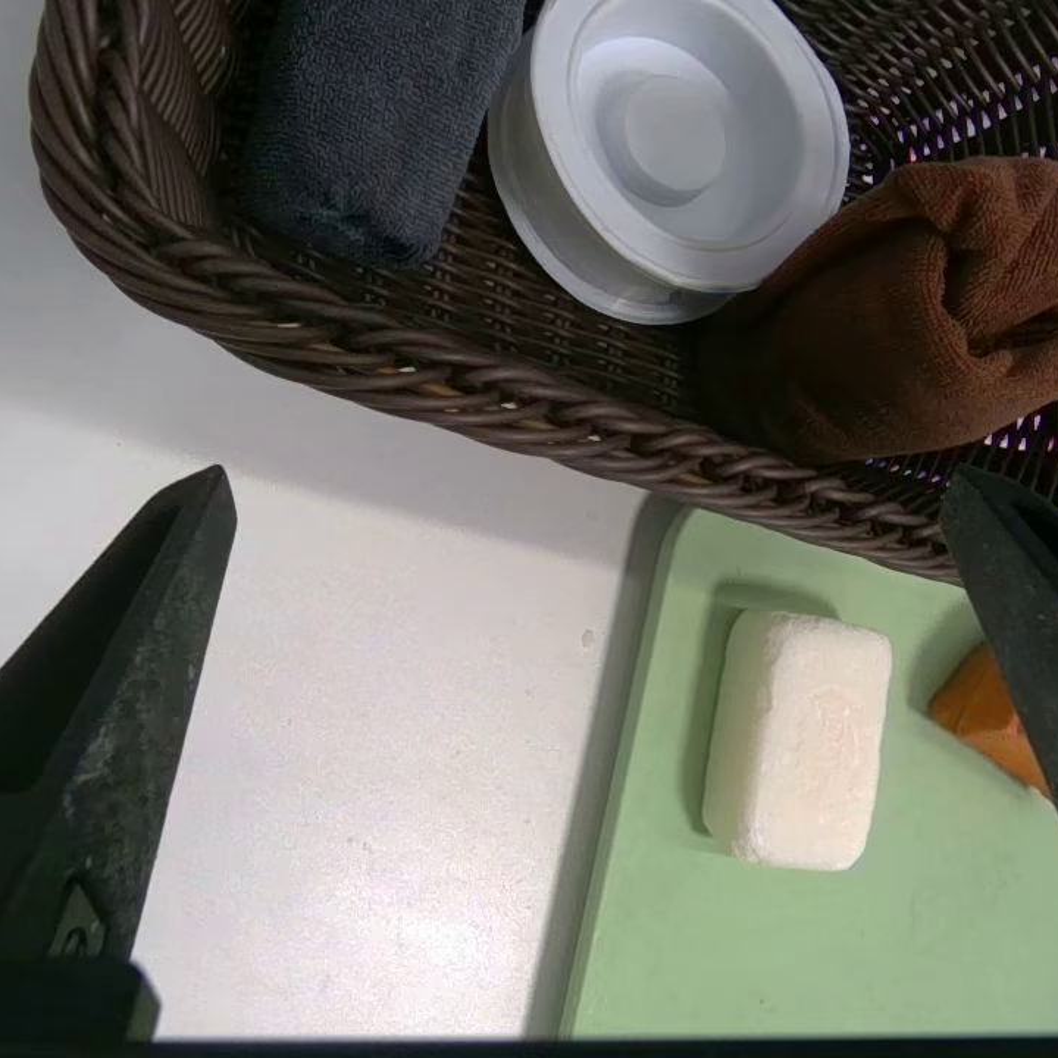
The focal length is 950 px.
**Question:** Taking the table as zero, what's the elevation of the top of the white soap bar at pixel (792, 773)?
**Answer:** 3.0 centimetres

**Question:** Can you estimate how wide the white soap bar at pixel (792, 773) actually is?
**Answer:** 6.1 centimetres

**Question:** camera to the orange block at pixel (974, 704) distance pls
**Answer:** 36.3 centimetres

